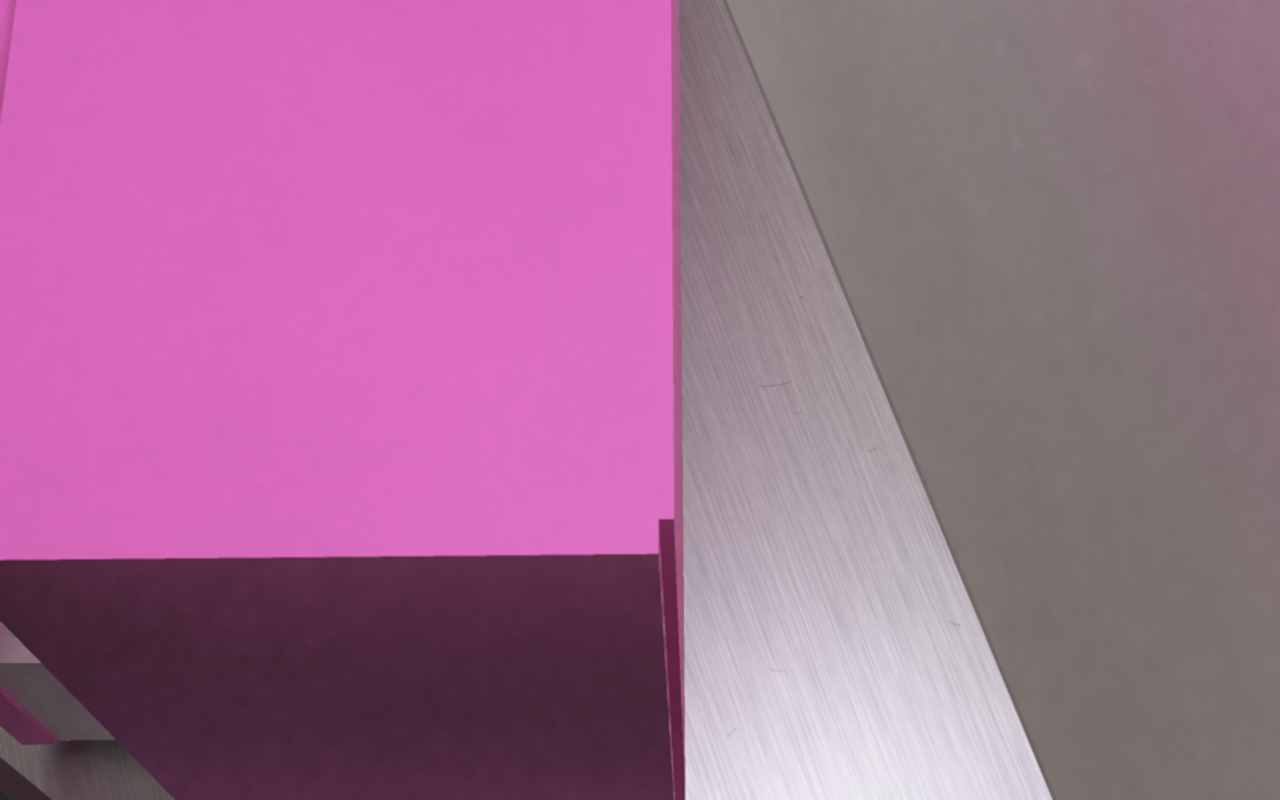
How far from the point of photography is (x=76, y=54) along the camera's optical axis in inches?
21.66

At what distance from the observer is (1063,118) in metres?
0.974

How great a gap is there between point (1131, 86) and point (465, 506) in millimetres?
472

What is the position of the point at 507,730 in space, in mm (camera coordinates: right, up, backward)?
(-38, -95, -636)

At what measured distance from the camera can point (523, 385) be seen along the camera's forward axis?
20.14 inches

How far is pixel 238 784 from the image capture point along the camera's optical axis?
697 mm

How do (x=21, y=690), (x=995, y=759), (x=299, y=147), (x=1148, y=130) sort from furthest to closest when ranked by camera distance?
(x=1148, y=130) > (x=995, y=759) > (x=21, y=690) > (x=299, y=147)

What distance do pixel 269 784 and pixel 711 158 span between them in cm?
30.2

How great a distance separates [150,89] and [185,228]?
0.040 meters

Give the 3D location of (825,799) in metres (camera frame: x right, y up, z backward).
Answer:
(0.063, -0.136, -0.756)

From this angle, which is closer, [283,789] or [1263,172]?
[283,789]

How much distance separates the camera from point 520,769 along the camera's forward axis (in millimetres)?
679

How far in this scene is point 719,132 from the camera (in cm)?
85.9

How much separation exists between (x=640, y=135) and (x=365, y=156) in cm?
6.7

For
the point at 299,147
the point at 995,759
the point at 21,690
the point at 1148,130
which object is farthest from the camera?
the point at 1148,130

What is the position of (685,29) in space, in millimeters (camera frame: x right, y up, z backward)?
(18, 147, -877)

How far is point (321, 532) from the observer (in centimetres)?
49.8

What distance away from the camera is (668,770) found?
0.681 metres

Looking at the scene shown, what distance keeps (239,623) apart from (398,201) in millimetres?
110

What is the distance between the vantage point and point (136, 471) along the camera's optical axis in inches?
19.91

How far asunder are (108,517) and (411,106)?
124mm

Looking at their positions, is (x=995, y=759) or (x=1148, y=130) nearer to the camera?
(x=995, y=759)

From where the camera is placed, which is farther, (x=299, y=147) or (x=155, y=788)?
(x=155, y=788)
